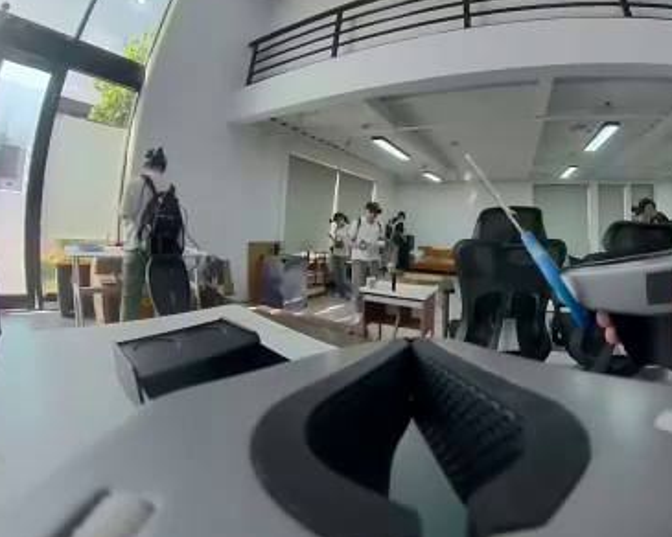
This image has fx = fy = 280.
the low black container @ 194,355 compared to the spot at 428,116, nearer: the low black container @ 194,355
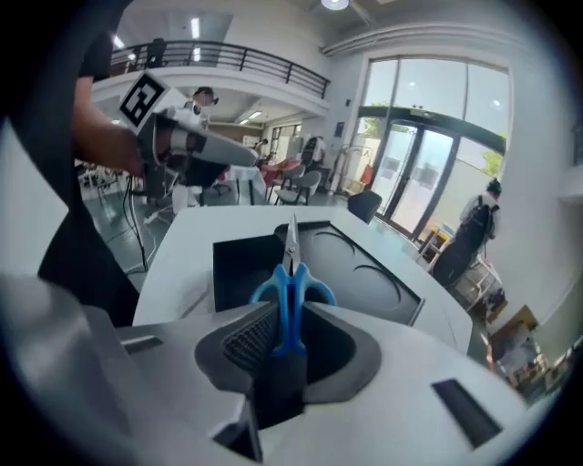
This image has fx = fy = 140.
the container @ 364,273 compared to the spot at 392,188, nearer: the container @ 364,273
